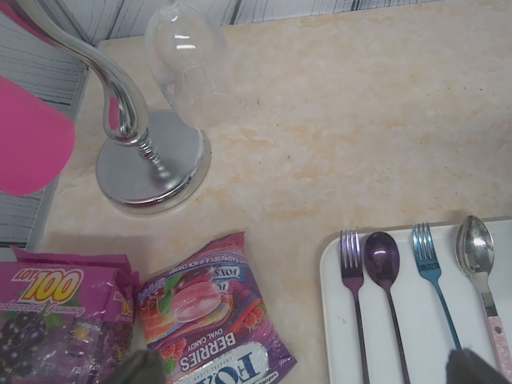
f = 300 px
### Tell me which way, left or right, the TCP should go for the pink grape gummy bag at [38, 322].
left

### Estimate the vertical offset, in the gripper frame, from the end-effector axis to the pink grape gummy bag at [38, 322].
down: 133 millimeters

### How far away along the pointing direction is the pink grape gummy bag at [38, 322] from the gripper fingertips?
approx. 124 millimeters

